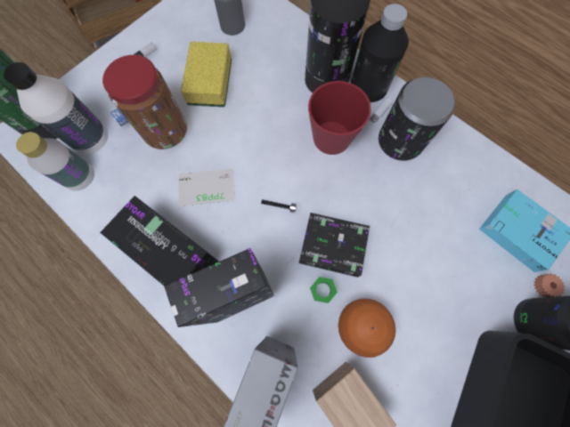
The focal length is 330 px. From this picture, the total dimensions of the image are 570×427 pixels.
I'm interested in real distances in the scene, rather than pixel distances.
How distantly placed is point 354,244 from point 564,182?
0.80m

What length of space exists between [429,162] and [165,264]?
16.48 inches

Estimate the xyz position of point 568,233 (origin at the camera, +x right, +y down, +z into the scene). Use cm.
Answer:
(39.3, 2.8, 45.6)

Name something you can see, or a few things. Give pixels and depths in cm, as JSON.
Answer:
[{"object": "card", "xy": [207, 187], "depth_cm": 51.0}, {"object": "jar", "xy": [145, 100], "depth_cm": 42.1}, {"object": "bottle", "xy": [381, 53], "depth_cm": 45.5}, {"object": "bolt", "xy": [281, 205], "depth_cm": 48.9}]

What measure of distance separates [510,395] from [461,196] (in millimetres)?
273

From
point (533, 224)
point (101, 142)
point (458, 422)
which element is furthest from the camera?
point (101, 142)

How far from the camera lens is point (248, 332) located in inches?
17.66

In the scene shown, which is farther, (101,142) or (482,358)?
(101,142)

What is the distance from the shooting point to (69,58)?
1637 mm

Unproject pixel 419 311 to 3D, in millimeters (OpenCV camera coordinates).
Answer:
(186, 136, 455)

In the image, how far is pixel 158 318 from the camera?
45.4cm

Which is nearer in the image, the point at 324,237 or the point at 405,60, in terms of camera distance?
the point at 324,237

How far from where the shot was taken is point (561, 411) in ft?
1.36

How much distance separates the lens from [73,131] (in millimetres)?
471

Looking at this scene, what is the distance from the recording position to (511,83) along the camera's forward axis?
793mm

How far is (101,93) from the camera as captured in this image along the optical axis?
562 millimetres

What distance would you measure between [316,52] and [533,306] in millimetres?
448

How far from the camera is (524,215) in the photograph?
1.523 ft
